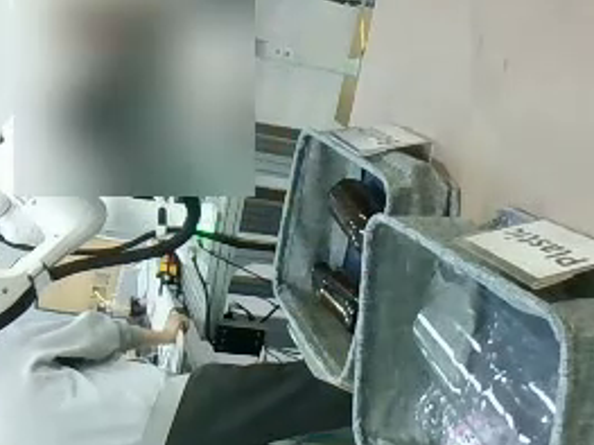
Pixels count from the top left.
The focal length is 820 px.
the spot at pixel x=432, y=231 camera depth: 590 millimetres.
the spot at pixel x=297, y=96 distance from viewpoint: 3274 millimetres.
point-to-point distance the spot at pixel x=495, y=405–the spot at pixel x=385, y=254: 155 millimetres.
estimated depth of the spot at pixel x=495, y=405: 641 millimetres.
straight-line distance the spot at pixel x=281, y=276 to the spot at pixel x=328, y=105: 2280 millimetres.
